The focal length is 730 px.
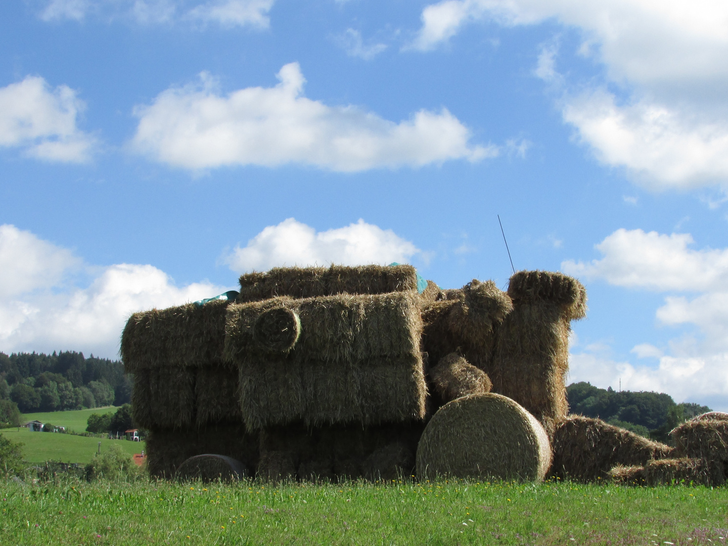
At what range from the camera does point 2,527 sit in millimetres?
7144

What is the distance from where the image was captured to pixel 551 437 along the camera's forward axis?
13.1m

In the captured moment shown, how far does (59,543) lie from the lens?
22.3 feet

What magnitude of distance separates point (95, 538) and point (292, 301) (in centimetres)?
681

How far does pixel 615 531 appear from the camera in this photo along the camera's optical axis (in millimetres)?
7635

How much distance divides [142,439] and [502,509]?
10.2 metres

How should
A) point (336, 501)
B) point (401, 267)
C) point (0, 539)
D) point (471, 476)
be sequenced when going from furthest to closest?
point (401, 267), point (471, 476), point (336, 501), point (0, 539)

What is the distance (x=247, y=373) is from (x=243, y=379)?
0.14 meters

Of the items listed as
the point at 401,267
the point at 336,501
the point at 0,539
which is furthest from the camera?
the point at 401,267

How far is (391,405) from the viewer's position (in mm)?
12732

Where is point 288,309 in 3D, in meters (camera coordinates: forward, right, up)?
(13.00, -1.33, -0.66)

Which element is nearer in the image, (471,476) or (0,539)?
(0,539)

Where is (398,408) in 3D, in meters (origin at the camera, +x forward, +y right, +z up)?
(12.70, 0.60, -2.37)

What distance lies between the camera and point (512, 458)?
11261 mm

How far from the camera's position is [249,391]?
13.2 m

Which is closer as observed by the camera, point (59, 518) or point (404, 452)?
point (59, 518)

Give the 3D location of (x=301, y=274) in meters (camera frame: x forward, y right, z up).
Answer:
(15.18, -1.31, -0.03)

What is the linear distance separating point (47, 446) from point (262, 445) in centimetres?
7005

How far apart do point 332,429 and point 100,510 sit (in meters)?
6.14

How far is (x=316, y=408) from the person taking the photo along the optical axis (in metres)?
13.0

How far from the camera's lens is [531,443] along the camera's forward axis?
11.2 metres

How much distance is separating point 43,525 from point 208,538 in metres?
1.64

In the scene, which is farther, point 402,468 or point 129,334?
point 129,334
